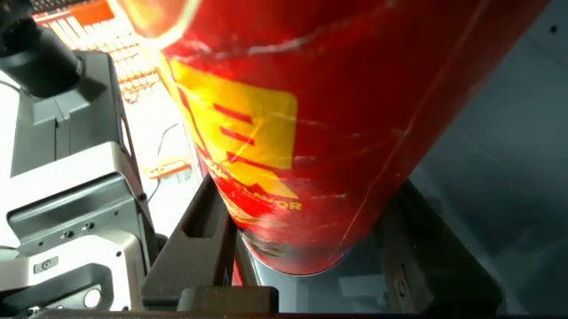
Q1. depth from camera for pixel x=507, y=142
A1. 21.3 cm

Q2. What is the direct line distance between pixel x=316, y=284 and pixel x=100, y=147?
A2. 32.4 cm

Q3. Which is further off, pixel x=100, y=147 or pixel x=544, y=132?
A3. Pixel x=100, y=147

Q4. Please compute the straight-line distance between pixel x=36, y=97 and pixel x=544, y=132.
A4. 56.8 cm

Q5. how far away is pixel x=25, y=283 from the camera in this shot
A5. 29.4 cm

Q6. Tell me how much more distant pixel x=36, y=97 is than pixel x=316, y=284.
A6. 22.2 cm

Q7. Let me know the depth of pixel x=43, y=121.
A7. 39.3 cm

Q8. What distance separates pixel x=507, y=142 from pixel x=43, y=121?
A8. 52.7 cm

